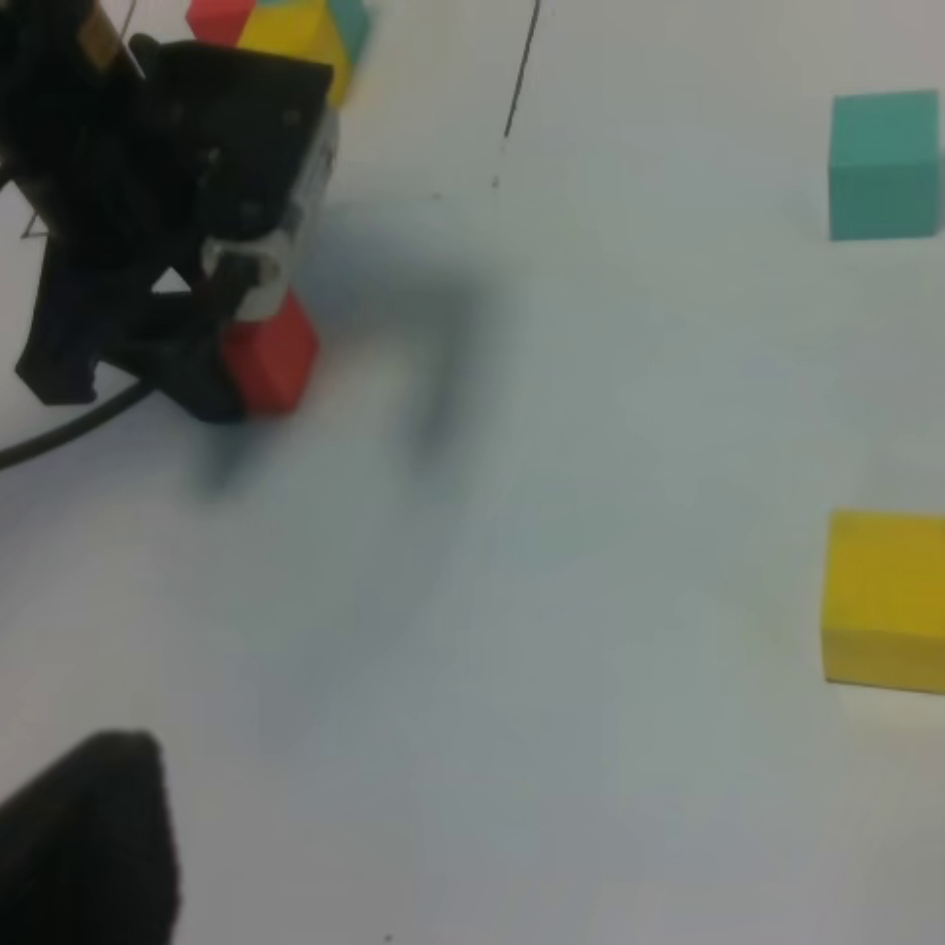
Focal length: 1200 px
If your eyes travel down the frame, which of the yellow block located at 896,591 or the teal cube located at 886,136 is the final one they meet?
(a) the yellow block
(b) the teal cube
(a)

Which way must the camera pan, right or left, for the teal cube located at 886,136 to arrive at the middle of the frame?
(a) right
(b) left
(a)

